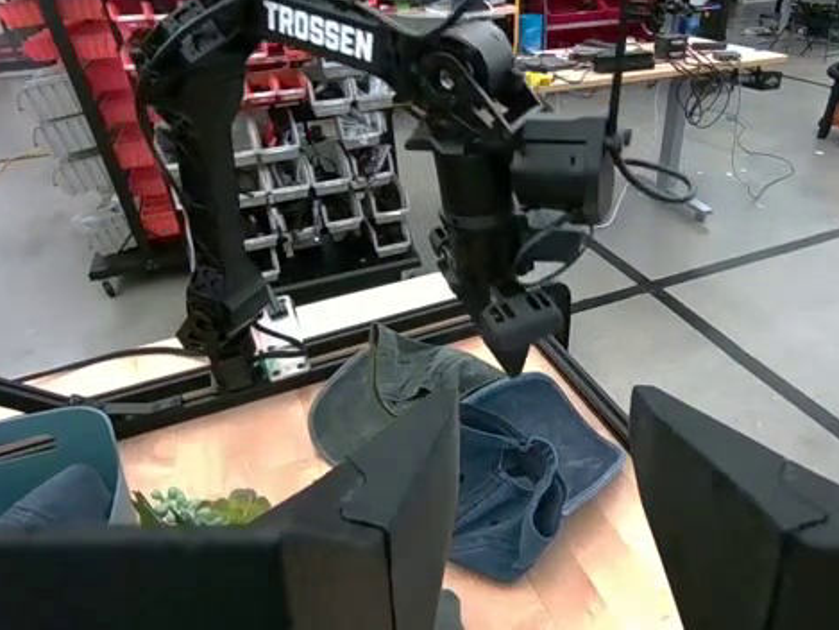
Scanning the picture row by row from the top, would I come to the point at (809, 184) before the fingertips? Yes.
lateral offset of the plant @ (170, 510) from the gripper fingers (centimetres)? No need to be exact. Maybe 25 centimetres left.
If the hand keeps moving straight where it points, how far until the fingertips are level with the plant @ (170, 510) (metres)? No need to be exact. 0.26 metres forward.
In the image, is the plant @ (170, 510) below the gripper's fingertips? Yes.
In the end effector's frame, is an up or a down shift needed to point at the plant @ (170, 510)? It's down in the gripper's frame.
